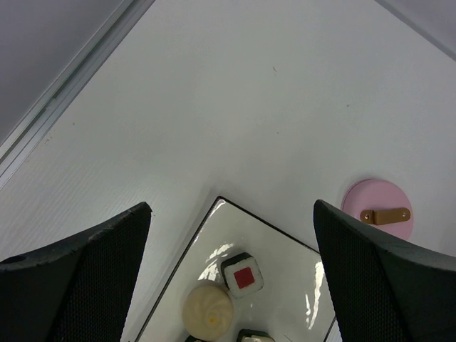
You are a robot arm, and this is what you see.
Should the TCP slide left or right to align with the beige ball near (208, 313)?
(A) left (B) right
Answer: A
